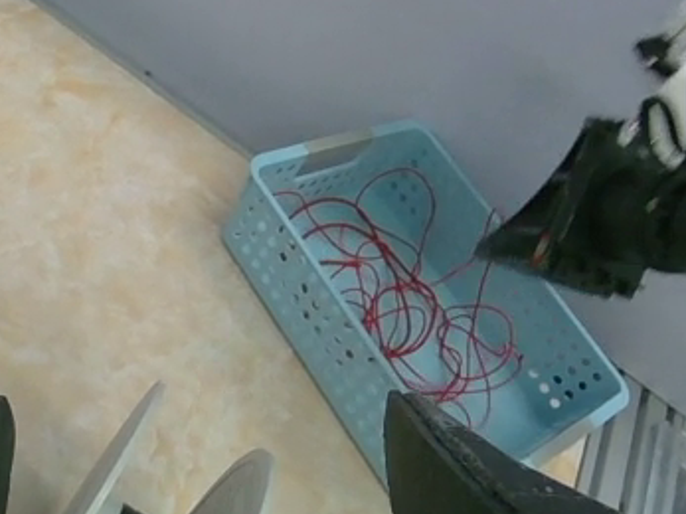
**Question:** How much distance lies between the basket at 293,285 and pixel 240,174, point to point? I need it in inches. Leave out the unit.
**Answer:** 6.0

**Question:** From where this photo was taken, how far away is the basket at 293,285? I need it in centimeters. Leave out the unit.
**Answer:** 65.0

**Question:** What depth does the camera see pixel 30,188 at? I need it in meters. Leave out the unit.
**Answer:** 0.633

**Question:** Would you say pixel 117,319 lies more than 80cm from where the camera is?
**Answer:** No.

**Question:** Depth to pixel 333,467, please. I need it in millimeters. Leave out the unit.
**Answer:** 630

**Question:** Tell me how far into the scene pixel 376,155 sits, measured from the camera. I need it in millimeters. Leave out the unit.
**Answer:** 766

